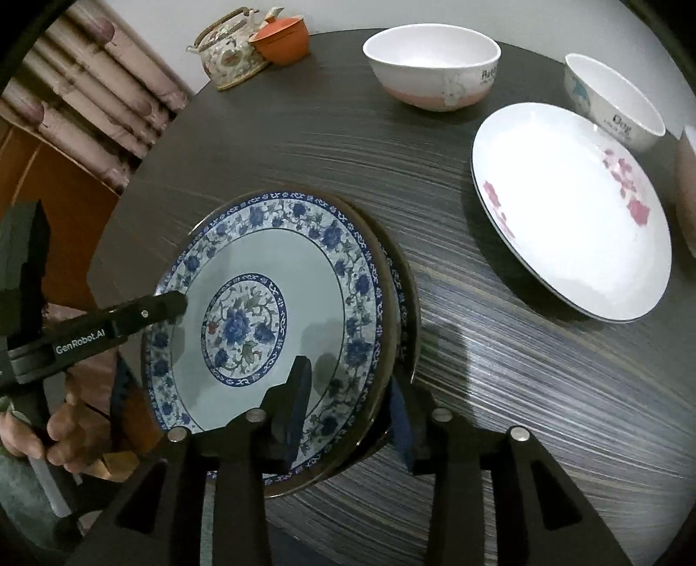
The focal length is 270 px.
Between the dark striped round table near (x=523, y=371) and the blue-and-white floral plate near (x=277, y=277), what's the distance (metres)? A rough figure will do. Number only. 0.14
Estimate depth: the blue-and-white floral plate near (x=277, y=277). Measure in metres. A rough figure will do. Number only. 0.15
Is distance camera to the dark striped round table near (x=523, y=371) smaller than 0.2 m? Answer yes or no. Yes
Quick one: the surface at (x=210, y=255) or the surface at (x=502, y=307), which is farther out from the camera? surface at (x=210, y=255)
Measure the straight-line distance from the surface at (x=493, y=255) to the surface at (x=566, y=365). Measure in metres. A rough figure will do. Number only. 0.08
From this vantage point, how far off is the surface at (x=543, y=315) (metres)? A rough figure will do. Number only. 0.12
